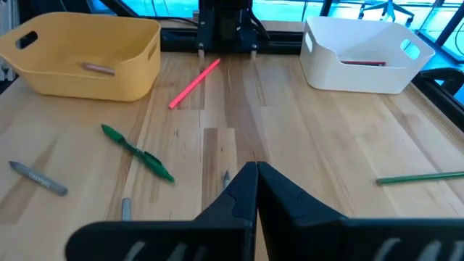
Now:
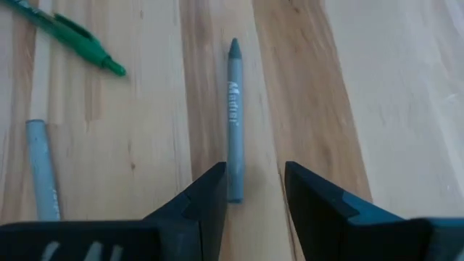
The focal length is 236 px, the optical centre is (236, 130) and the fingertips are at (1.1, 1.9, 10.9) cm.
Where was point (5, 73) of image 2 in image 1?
[114, 175]
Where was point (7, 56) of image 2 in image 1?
[116, 167]
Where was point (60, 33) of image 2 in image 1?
[145, 159]
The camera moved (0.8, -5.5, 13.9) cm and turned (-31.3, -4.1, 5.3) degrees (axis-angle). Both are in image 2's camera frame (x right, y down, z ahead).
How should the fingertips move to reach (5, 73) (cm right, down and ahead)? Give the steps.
Same point in image 1: (114, 175)
Lens distortion: small
Corrected for the turn = (114, 175) rotated by (31.3, 4.1, -5.3) degrees = (130, 53)
Parallax in x = 130 − 5 = 125 px
Pixels from centre = 130 − 236 = -106 px
Depth = (focal length × move right − pixels from centre × move ahead) ÷ parallax = (236 × 0.8 − (-106) × 13.9) ÷ 125 = (188.8 − (-1473.4)) ÷ 125 = 1662.2 ÷ 125 = 13.3 cm
Right of the camera ≈ -13.2 cm
Down from the camera ≈ -3.3 cm
Offset = (right, down, depth) − fingertips = (-13.2, -3.3, 13.3) − (1.1, 1.9, 10.9) = (-14.3, -5.2, 2.4) cm
Would the fingertips close on that exact spot? no
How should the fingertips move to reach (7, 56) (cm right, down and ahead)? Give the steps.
Same point in image 1: (116, 167)
Lens distortion: small
Corrected for the turn = (116, 167) rotated by (31.3, 4.1, -5.3) degrees = (129, 45)
Parallax in x = 129 − 7 = 122 px
Pixels from centre = 129 − 236 = -107 px
Depth = (focal length × move right − pixels from centre × move ahead) ÷ parallax = (236 × 0.8 − (-107) × 13.9) ÷ 122 = (188.8 − (-1487.3)) ÷ 122 = 1676.1 ÷ 122 = 13.7 cm
Right of the camera ≈ -13.5 cm
Down from the camera ≈ -4.4 cm
Offset = (right, down, depth) − fingertips = (-13.5, -4.4, 13.7) − (1.1, 1.9, 10.9) = (-14.6, -6.3, 2.8) cm
Would the fingertips close on that exact spot? no
